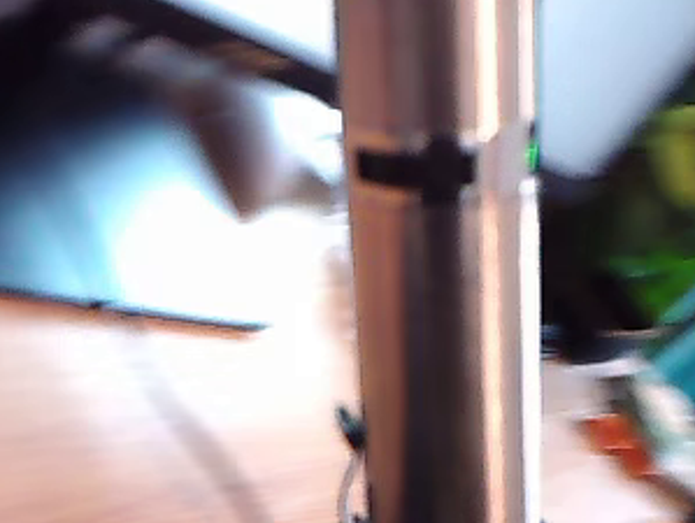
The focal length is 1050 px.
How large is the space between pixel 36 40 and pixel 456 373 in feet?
1.508

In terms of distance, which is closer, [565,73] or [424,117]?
[424,117]

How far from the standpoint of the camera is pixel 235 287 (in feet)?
1.714

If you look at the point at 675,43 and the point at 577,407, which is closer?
the point at 675,43

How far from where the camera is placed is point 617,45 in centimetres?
53.7

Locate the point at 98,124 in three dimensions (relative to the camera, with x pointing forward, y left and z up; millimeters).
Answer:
(543, 124, 68)

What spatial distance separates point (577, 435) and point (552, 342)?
0.305 ft

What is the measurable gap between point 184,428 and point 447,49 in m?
0.369

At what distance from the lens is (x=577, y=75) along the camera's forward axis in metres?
0.538

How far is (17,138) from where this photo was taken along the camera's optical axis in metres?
0.487

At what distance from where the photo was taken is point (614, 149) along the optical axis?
604mm

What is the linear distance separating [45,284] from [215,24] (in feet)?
0.405

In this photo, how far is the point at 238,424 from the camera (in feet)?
1.486

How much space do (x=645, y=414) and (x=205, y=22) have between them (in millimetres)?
496

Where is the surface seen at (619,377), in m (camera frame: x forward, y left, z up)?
(0.804, -0.212, -0.091)

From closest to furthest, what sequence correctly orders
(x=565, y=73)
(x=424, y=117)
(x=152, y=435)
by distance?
(x=424, y=117), (x=152, y=435), (x=565, y=73)

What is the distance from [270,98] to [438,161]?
546mm

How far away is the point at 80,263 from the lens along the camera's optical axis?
17.79 inches

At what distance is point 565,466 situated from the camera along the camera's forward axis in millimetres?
638

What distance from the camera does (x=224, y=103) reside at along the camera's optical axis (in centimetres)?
62.7

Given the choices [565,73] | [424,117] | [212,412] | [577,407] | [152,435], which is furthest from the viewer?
[577,407]

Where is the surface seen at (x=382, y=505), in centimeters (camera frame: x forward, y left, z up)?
(9.3, -0.3, -2.2)

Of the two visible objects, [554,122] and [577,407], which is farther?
[577,407]
